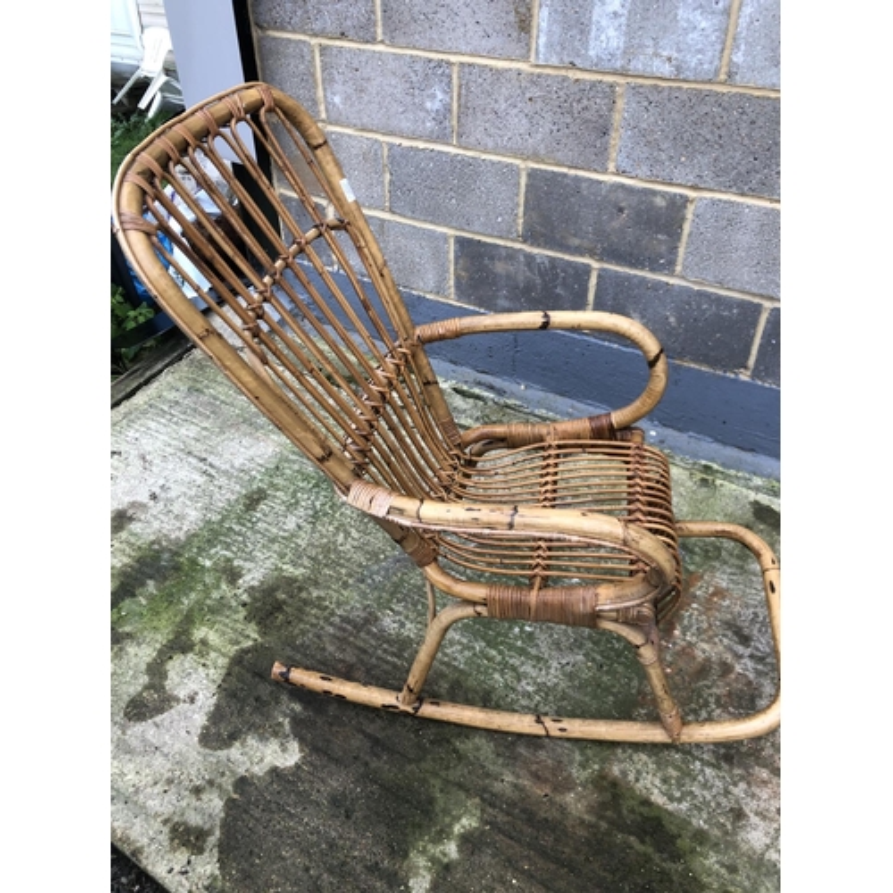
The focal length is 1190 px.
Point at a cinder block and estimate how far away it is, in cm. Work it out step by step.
Location: (604, 220)
Opposite edges: (525, 202), (681, 236)
Span in pixels = sqrt((681 - 525)**2 + (236 - 202)**2) = 160 px
Real span ~ 40.0 cm
Distance from the camera = focal length * real span / span in pixels = 1190 * 40.0 / 160 = 297.5 cm
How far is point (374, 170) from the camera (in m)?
3.267
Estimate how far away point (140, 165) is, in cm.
208.0
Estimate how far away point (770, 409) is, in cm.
307.3
